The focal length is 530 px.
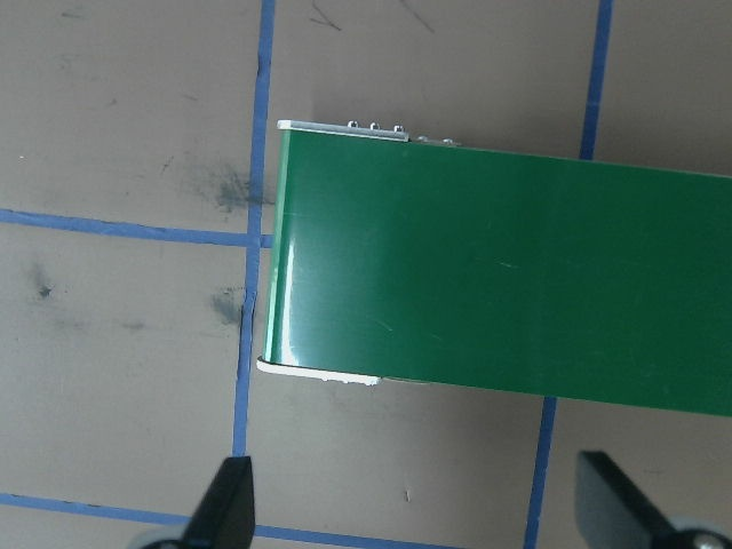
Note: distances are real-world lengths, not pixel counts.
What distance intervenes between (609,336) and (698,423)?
0.489 ft

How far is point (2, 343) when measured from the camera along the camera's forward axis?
0.424 meters

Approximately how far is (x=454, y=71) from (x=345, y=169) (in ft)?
0.414

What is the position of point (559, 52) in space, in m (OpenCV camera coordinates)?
(0.135, -0.158, 0.380)

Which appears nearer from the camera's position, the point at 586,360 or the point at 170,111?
the point at 586,360

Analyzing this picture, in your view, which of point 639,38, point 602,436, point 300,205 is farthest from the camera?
point 602,436

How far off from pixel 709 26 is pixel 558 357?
262mm

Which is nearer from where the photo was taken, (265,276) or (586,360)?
(586,360)

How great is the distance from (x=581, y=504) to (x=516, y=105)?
0.309 meters

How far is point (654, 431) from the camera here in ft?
1.343

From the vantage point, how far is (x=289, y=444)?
0.424m

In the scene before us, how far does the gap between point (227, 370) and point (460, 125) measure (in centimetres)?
26.0

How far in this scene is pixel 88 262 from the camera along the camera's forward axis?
16.27 inches

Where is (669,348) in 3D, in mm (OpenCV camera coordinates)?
(187, 48, 332)

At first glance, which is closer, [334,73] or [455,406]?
[334,73]

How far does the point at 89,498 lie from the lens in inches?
17.20

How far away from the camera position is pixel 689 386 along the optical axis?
1.095 ft

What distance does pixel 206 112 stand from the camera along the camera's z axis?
39.6cm

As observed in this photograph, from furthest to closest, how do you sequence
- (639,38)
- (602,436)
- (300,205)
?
(602,436), (639,38), (300,205)

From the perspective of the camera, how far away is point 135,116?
39.8 cm

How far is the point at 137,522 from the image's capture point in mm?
438

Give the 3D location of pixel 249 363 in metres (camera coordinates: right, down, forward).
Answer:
(-0.097, 0.072, 0.417)

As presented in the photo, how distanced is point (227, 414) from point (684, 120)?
411 mm
